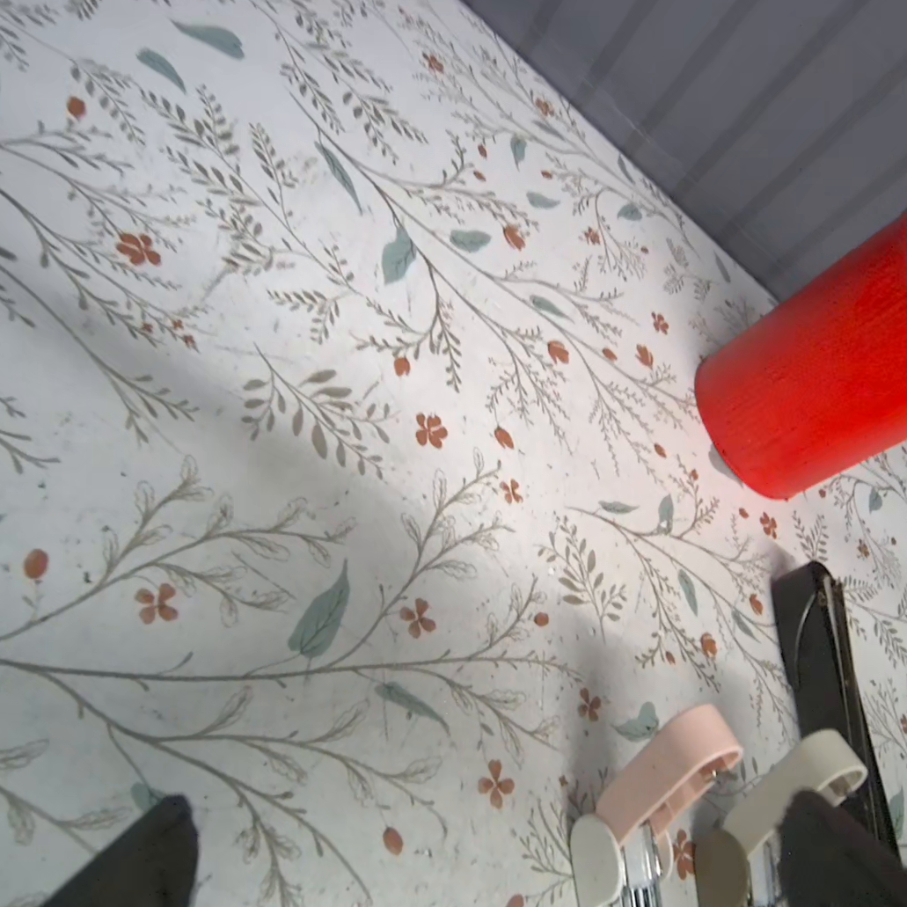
What's the distance between the gripper's fingertips and the red pencil cup located at (900, 340)?
Answer: approx. 30.9 cm
